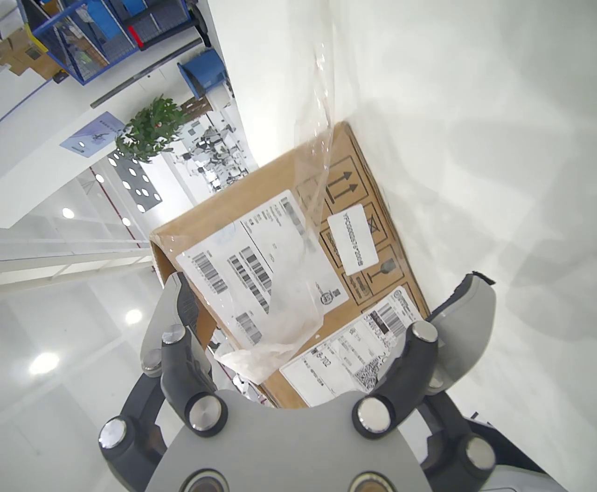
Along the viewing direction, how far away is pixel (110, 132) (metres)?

It's roughly 2.617 m from the lens.

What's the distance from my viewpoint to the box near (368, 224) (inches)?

It's 7.9 in away.

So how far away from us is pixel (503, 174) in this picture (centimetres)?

11.1 cm from the camera.

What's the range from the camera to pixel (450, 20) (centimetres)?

Close to 8.8 cm.

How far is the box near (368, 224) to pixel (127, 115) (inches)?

About 138.2 in apart.

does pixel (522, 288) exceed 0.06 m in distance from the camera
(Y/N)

Y

